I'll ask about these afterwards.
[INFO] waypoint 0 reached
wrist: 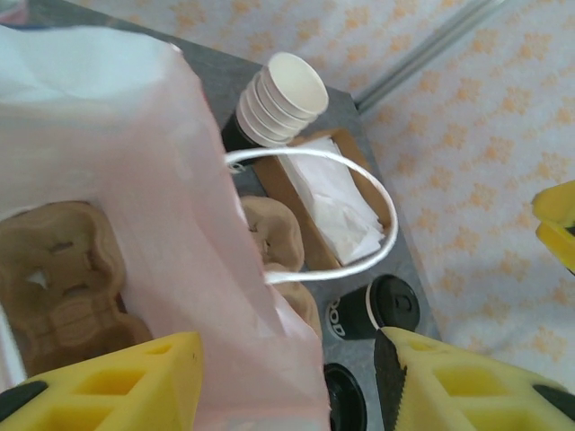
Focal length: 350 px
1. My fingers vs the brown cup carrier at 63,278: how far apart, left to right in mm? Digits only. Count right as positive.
-217
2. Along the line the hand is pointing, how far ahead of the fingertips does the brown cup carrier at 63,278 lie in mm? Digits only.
207
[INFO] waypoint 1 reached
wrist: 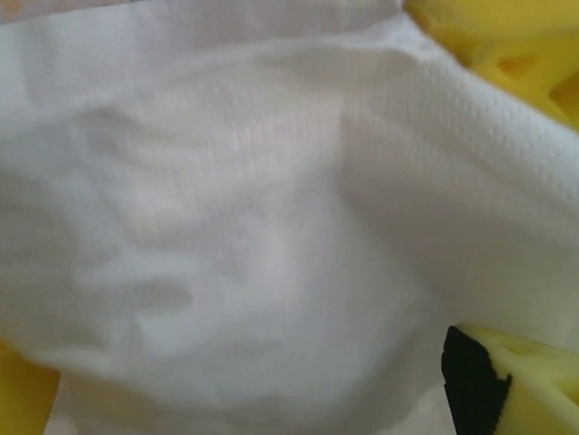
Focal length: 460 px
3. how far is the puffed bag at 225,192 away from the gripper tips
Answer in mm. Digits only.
38
